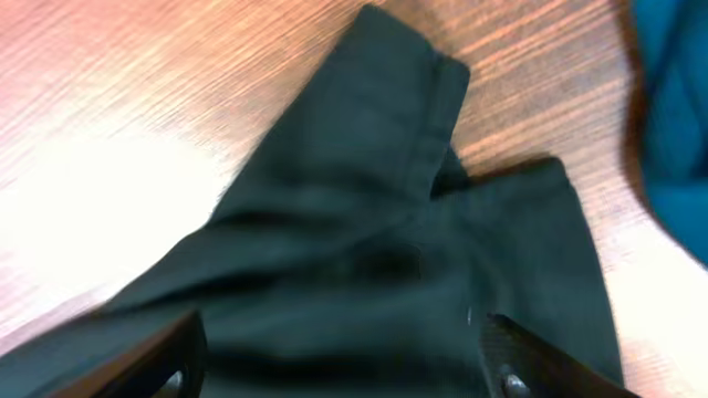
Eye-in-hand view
Find the distance between the spot at pixel (193, 132) and the camera. No need to be exact.
=> 133 mm.
How far away does the spot at pixel (427, 114) sit from the point where this was shot? No need to be exact.
=> 116 mm.
Depth of the spot at pixel (277, 220) from the viewer? No need to be exact.
=> 133 mm.
